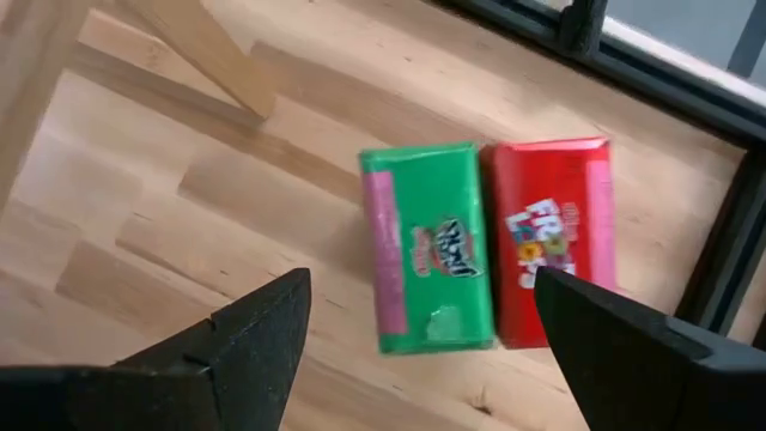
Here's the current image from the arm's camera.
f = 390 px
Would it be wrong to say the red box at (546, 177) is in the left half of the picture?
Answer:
yes
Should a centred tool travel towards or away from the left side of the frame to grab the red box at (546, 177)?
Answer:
away from
